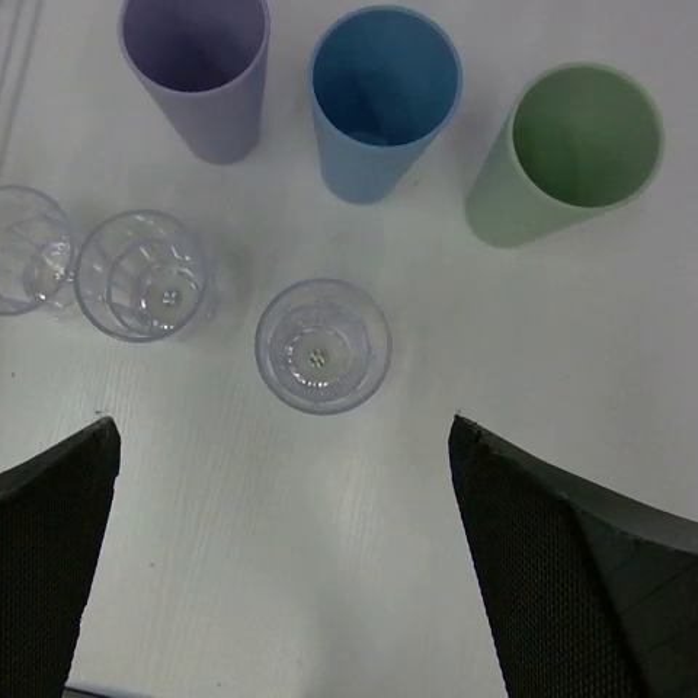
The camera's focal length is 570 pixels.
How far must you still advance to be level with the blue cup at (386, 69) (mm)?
Something like 291 mm.
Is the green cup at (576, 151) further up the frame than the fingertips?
Yes.
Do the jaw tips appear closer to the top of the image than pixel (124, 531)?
Yes.
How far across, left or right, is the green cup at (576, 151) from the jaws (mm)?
It comes to 192 mm to the right.
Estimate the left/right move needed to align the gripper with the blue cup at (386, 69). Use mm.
Best guess: 67 mm to the right.
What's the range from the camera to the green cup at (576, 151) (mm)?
It's about 369 mm away.
